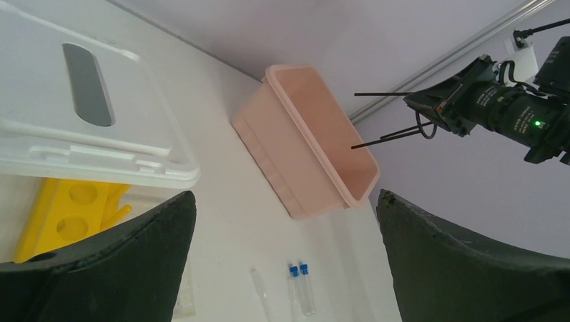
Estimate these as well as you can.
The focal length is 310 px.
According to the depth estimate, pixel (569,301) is 4.9 cm from the camera.
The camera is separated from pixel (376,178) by 64.2 cm.
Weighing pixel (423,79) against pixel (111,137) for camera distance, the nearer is pixel (111,137).
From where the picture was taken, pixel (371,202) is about 95.9 cm away.
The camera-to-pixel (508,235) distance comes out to 72.7 cm.
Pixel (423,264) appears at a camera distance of 9.7 cm.
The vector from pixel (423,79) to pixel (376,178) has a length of 47.7 cm.
